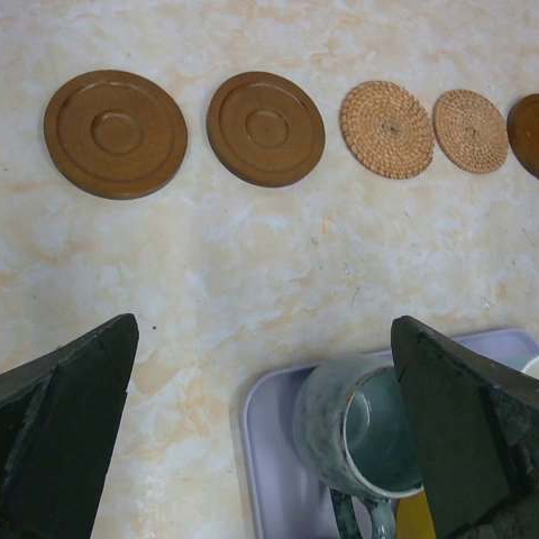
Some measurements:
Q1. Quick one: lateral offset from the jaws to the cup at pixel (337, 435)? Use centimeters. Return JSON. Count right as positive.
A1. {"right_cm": 4.5}

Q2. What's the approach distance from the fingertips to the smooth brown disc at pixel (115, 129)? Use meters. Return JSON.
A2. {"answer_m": 0.230}

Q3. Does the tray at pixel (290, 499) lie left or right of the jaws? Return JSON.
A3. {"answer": "right"}

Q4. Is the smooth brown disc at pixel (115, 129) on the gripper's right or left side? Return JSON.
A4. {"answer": "left"}

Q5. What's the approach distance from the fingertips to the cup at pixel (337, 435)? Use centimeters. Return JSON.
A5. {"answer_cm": 1.4}

